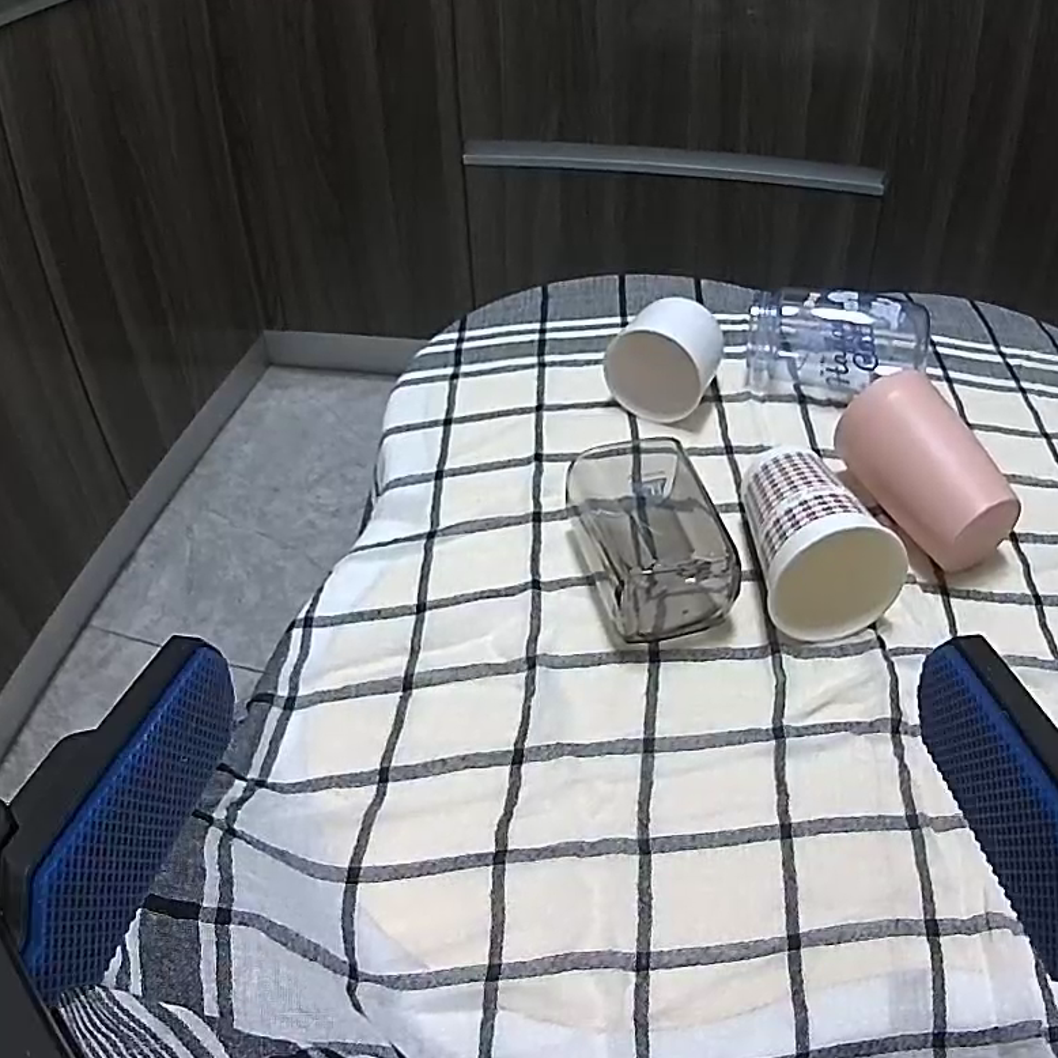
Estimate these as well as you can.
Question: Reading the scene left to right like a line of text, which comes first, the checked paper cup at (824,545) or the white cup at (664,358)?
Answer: the white cup

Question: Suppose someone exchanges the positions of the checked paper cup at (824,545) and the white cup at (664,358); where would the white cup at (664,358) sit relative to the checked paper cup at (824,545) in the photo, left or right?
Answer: right

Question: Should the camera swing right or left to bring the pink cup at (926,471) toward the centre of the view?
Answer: right

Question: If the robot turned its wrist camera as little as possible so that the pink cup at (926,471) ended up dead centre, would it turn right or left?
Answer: right

